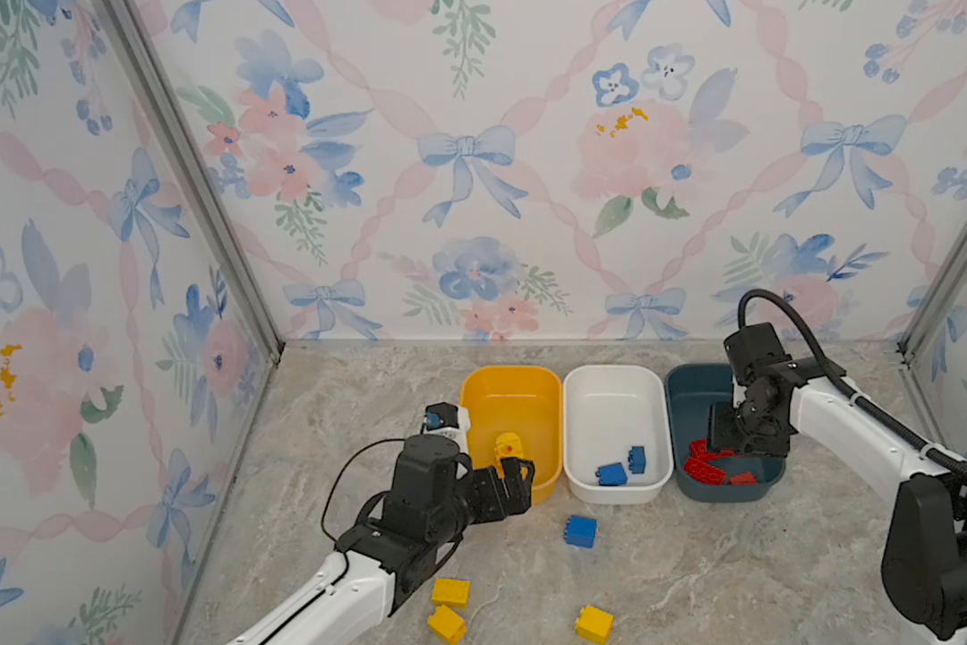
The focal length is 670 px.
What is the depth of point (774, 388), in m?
0.728
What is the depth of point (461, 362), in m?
1.208
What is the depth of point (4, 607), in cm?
64.8
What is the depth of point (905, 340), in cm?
125.2
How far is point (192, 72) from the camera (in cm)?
88.8
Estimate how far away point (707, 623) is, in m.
0.904
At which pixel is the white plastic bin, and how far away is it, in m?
(617, 421), 1.124 m
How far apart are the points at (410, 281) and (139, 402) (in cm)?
46.5
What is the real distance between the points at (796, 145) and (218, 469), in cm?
102.7
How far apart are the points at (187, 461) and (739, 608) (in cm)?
82.8
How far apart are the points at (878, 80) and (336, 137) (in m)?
0.758
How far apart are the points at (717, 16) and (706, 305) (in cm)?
47.7
